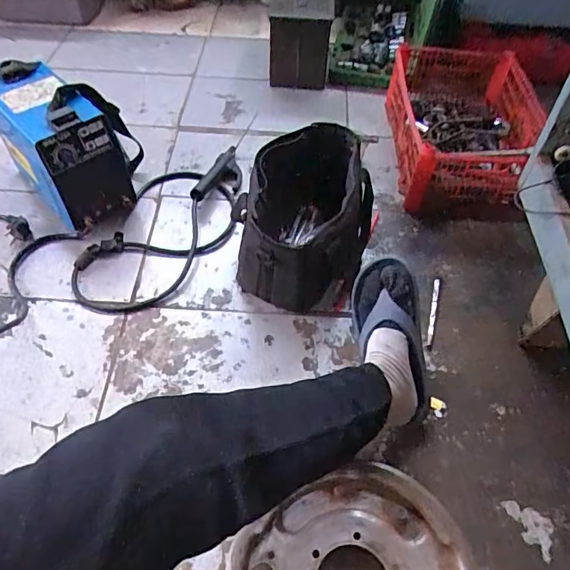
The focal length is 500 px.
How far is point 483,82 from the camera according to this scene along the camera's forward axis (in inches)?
45.33

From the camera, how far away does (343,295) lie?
0.892m

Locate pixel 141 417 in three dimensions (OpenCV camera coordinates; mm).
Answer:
(-113, 105, 396)

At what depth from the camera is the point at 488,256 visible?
3.058ft

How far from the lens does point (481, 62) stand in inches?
44.91

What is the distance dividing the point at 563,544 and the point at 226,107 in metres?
1.115

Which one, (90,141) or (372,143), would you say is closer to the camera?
(90,141)

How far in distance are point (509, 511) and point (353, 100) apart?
951 millimetres

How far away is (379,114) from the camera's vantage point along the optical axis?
49.71 inches

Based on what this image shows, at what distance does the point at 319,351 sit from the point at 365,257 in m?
0.236

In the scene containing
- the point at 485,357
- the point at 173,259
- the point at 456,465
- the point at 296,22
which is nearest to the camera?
the point at 456,465

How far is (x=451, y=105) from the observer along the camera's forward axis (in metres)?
1.176

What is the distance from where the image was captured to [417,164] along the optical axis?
3.199ft

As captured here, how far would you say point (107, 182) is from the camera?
911mm

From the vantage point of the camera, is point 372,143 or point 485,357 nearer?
point 485,357

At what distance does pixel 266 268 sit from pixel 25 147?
1.520 feet

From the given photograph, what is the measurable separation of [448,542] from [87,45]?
1.283m

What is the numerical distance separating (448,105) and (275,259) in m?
0.666

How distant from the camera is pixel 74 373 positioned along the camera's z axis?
2.590ft

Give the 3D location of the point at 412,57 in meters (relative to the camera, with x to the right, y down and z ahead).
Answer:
(0.284, -0.507, 1.119)

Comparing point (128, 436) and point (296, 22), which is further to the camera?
point (296, 22)

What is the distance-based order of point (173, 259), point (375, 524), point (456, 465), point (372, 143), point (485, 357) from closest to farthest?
point (375, 524) < point (456, 465) < point (485, 357) < point (173, 259) < point (372, 143)

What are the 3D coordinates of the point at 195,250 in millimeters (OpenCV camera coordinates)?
(-168, -64, 943)
